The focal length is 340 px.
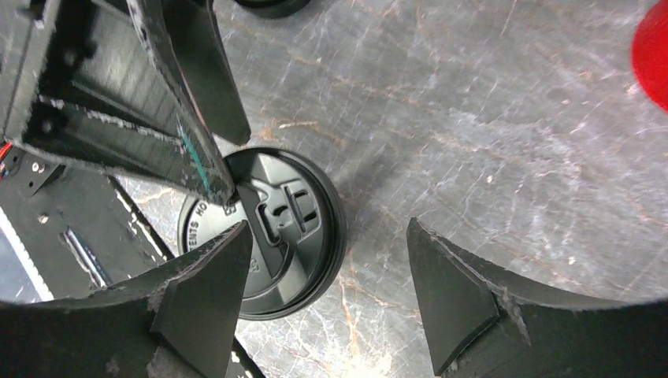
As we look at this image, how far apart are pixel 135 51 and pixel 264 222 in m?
0.087

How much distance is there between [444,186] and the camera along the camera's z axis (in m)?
0.250

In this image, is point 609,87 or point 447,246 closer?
point 447,246

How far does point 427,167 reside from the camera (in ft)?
0.837

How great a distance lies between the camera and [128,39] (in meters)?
0.120

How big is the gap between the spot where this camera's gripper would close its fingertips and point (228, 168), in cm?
6.1

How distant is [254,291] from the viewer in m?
0.162

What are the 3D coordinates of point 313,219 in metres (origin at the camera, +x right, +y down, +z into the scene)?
(-0.009, 0.014, 0.159)

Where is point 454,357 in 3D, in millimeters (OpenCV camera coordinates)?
(33, 46, 92)

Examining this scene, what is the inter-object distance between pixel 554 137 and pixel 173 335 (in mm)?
258

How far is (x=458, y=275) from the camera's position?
8.9 centimetres

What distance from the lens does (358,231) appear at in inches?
10.29

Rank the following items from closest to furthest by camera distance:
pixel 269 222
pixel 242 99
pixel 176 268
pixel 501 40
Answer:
pixel 176 268 < pixel 269 222 < pixel 501 40 < pixel 242 99

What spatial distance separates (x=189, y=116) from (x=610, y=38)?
0.281 meters

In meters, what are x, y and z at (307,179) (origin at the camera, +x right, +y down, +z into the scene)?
(-0.012, -0.005, 0.162)

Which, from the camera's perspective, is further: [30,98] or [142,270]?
[142,270]

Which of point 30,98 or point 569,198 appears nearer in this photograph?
point 30,98

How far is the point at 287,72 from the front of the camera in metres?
0.299

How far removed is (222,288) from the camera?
0.356 feet

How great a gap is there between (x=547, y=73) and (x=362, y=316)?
0.222m

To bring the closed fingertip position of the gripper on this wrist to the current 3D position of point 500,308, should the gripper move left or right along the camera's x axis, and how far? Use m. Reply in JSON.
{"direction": "right", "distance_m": 0.035}

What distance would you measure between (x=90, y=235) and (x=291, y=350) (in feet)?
0.745

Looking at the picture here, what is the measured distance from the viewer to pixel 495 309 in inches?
2.73

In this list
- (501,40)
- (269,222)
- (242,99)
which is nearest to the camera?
(269,222)

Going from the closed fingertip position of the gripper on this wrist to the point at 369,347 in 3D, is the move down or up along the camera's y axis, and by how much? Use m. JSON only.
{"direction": "down", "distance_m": 0.098}

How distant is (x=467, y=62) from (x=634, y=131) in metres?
0.119

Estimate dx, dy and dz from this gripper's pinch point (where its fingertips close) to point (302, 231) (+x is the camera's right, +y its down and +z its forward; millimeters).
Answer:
(-13, 3, 9)
